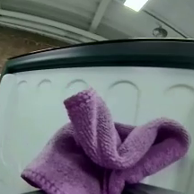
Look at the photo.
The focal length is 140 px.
Depth of the door at pixel x=175, y=105 from the viewer in cm? Tell me briefly. -> About 10.7 cm from the camera.
Depth estimate for the cloth at pixel x=108, y=150, please. (Unit: cm) Tell me briefly. -> Roughly 7.5 cm from the viewpoint.
How far does the camera sit from point x=70, y=23 in cm? Tell me briefly. -> About 204.7 cm.
distance from camera to point x=164, y=103 in cm? Tell me briefly. -> The camera is 11.2 cm from point x=164, y=103.
is point x=108, y=64 nearer to camera compared to point x=62, y=14
(Y/N) -> Y
How much is the distance from point x=136, y=87 to point x=136, y=155 in cm? Tell me briefly. -> 7.1 cm or so.
